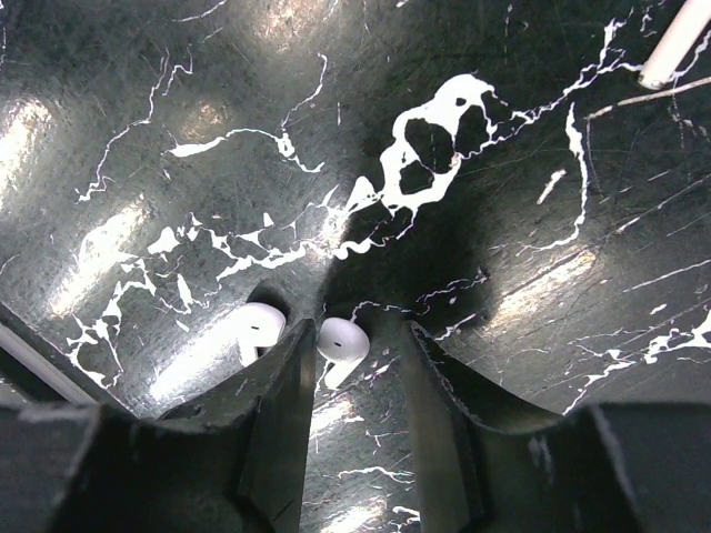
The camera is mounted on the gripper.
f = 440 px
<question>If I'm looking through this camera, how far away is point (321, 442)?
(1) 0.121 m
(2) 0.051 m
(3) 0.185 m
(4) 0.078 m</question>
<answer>3</answer>
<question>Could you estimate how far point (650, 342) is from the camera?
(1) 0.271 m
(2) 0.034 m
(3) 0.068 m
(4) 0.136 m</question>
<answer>4</answer>
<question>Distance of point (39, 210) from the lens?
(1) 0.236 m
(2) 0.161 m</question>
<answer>2</answer>
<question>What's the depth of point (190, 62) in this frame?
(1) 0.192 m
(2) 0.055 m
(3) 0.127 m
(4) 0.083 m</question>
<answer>3</answer>
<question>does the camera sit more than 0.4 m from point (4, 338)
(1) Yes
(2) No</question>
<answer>2</answer>
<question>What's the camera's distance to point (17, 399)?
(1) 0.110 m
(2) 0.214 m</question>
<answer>2</answer>
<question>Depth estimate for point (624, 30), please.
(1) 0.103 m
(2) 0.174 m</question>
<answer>1</answer>
